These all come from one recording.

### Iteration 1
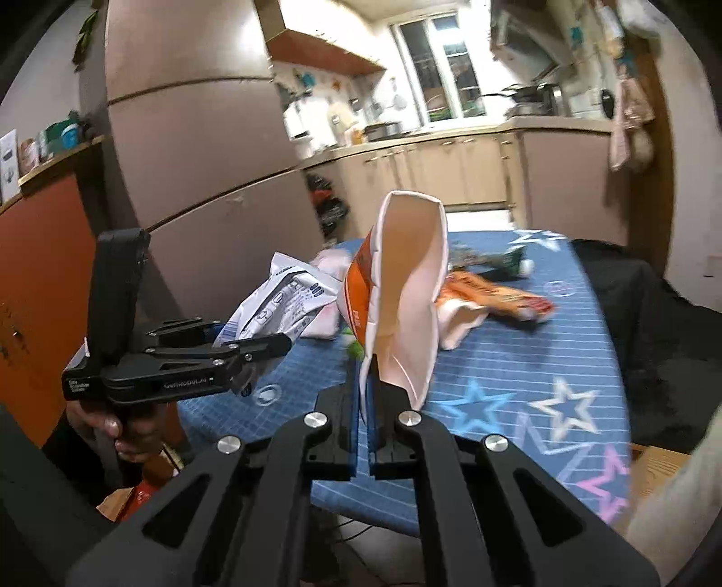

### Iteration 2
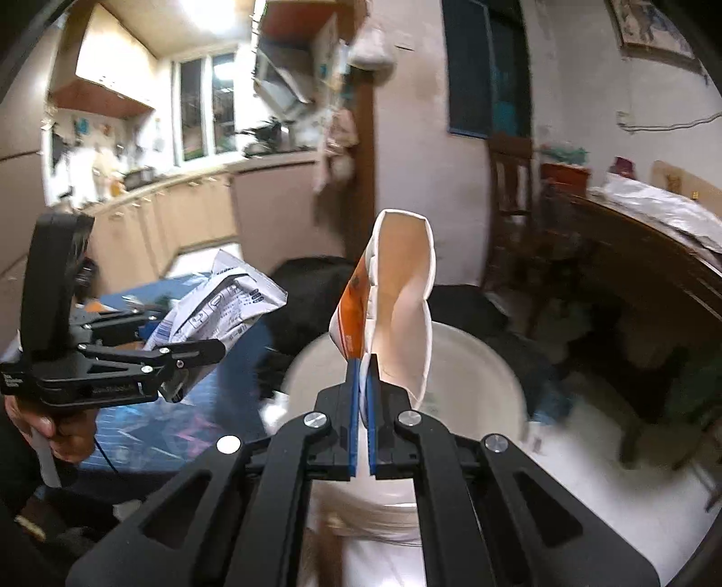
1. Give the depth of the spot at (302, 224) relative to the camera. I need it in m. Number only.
1.27
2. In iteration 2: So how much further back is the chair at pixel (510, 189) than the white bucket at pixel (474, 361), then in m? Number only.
0.91
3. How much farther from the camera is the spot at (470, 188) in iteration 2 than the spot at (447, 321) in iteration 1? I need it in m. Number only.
0.91
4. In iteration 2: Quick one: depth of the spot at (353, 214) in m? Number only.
1.18
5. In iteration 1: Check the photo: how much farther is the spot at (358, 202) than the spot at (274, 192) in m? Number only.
0.60
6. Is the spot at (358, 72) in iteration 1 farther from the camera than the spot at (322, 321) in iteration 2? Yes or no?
Yes.
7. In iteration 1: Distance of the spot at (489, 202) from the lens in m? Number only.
2.34
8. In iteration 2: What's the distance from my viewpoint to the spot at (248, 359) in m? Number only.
0.58
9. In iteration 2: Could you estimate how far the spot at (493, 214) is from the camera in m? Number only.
1.27
